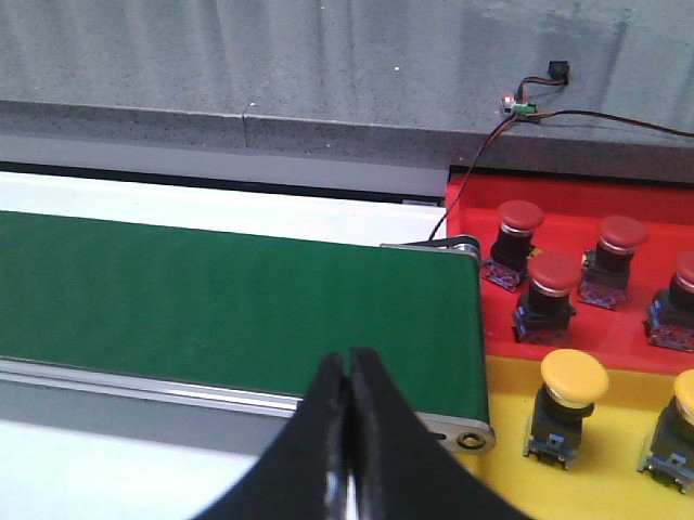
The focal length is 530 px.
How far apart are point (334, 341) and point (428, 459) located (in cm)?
27.5

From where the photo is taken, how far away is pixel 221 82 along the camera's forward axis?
0.619 metres

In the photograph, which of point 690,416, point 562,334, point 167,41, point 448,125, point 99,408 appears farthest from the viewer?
point 167,41

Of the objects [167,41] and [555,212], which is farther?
[167,41]

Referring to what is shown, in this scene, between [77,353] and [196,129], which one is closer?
[77,353]

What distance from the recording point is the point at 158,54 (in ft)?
2.259

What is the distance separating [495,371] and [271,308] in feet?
0.553

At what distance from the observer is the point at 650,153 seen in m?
0.513

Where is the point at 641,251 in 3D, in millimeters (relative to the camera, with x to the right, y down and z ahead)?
(291, 4, 526)

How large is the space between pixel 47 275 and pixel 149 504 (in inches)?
7.06

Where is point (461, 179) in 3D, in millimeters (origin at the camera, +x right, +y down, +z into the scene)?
(125, -73, 569)

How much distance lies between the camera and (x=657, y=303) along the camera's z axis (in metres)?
0.422

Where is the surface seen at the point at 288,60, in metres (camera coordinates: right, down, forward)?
(-0.069, -0.237, 0.678)

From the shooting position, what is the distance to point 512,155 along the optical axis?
0.535 metres

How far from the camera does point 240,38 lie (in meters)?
0.740

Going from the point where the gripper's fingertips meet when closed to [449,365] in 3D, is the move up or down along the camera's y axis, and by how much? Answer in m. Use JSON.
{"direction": "down", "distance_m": 0.041}

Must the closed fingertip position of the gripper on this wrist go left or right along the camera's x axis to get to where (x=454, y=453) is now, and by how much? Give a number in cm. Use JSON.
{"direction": "right", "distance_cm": 6.3}

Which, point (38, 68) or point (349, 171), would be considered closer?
point (349, 171)

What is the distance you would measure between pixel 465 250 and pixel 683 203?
0.941 feet

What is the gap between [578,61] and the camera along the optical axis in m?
0.687

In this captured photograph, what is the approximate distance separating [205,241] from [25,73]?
0.397 metres

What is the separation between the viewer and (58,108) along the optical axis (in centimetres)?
57.9

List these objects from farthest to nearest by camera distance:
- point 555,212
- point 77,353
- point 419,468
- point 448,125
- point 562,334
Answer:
point 555,212 → point 448,125 → point 562,334 → point 77,353 → point 419,468

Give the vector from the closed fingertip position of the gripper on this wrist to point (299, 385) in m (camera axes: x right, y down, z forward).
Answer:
(-0.029, 0.050, 0.203)

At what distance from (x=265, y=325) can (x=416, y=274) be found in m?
0.119

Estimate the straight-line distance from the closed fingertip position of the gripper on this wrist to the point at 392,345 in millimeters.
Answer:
232

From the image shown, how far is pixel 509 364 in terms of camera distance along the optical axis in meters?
0.387
